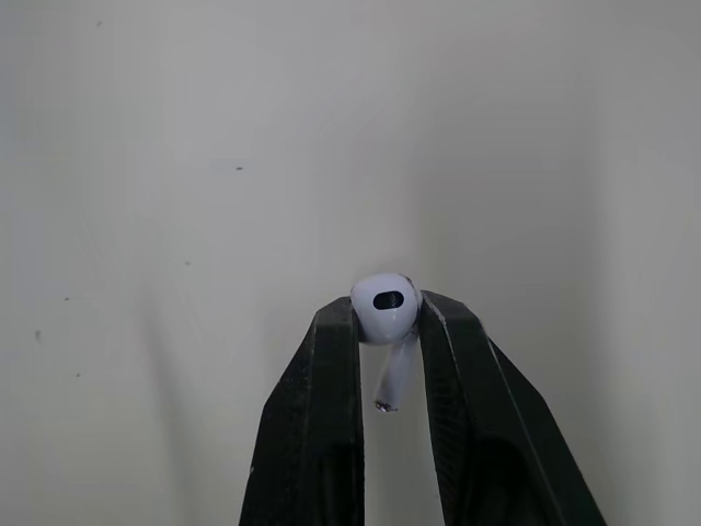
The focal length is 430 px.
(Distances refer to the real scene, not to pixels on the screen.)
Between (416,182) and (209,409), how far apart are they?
8.9 centimetres

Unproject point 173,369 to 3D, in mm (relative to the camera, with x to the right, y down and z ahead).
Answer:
(-52, 30, 127)

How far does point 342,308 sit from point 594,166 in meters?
0.083

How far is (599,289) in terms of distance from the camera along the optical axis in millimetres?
119

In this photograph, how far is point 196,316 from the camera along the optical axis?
0.124 m

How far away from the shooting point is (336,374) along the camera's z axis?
0.070 m

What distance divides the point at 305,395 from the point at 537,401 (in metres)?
0.036

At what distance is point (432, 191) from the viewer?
0.116 metres

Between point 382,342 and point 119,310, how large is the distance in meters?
0.081

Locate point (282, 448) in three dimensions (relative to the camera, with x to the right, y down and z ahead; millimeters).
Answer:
(-10, 26, 62)

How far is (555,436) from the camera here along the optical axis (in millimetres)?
62

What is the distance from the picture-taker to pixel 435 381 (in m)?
0.079

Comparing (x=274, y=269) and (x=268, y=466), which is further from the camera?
(x=274, y=269)

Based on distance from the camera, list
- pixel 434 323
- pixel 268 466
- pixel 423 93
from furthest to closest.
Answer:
pixel 423 93 > pixel 434 323 > pixel 268 466

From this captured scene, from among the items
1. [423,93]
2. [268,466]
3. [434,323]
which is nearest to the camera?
[268,466]

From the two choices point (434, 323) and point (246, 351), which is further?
point (246, 351)

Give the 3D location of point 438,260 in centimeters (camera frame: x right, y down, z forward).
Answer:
(2.4, -0.2, 11.8)

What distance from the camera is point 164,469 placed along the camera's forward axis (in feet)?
0.428

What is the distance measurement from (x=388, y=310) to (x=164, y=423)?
0.271 ft

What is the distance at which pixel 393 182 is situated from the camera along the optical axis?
4.57 inches

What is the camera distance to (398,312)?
94mm
